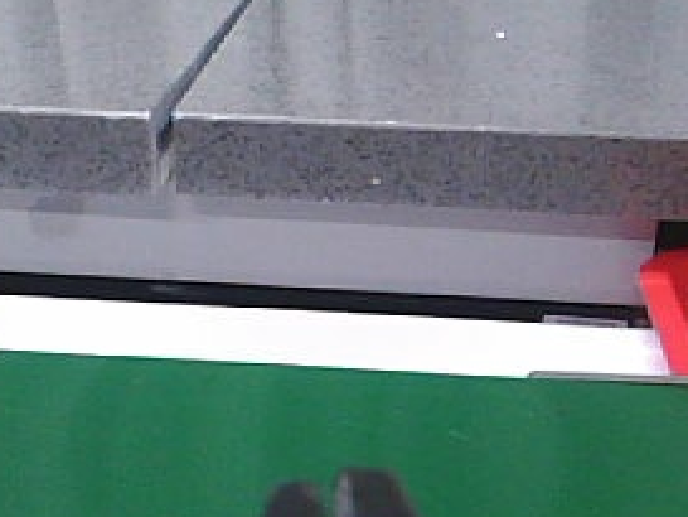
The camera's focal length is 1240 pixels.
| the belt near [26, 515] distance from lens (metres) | 0.321 |
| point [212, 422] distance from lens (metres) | 0.363 |
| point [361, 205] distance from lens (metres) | 0.558 |
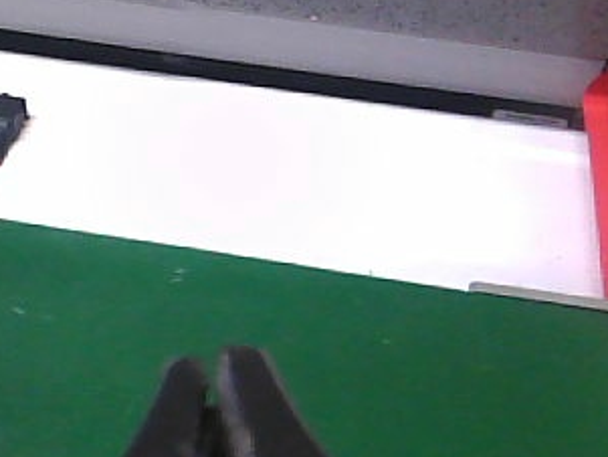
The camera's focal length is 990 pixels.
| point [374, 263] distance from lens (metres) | 0.472 |
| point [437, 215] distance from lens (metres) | 0.494 |
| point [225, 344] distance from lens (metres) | 0.353 |
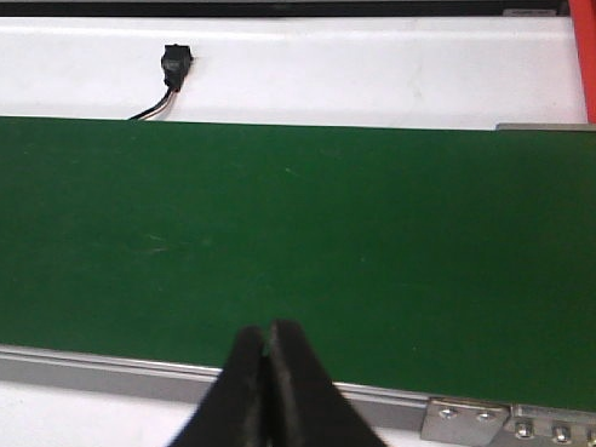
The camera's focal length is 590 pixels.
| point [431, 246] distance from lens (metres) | 0.302 |
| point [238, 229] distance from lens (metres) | 0.318 |
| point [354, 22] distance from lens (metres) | 0.492 |
